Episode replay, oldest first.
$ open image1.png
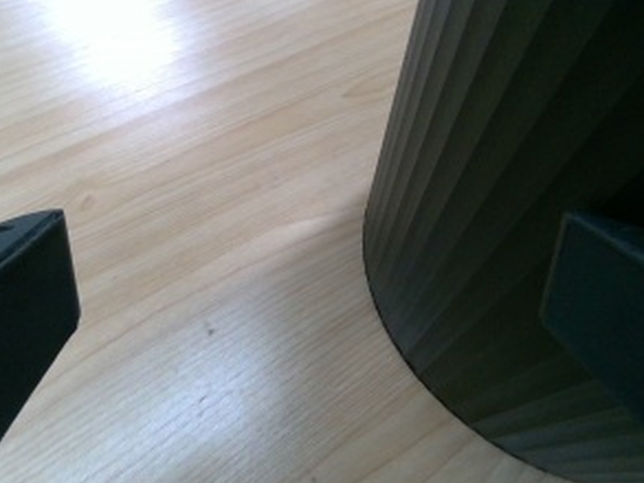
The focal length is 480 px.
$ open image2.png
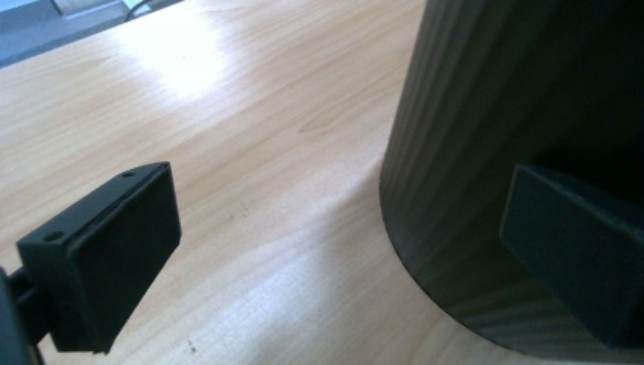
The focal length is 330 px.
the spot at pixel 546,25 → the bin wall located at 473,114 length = 32 mm.
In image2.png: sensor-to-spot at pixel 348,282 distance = 202 mm.
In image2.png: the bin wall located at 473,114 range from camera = 101 mm.
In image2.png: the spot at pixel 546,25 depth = 73 mm.
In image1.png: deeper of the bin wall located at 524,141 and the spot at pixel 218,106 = The spot at pixel 218,106.
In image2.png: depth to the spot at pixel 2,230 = 208 mm.
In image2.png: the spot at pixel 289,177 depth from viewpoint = 238 mm.
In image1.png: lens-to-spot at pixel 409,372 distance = 202 mm.
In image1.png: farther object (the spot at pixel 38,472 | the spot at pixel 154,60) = The spot at pixel 154,60.
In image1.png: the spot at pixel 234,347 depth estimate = 197 mm.
